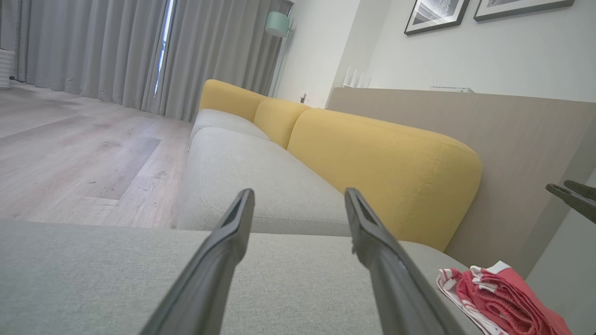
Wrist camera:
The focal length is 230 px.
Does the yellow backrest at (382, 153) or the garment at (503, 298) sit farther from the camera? the yellow backrest
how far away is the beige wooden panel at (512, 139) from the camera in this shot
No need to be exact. about 753 millimetres
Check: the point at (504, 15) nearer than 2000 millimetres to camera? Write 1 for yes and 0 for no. 1
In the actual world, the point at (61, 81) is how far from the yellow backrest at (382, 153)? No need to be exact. about 3745 millimetres
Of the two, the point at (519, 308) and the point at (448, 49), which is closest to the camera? the point at (519, 308)
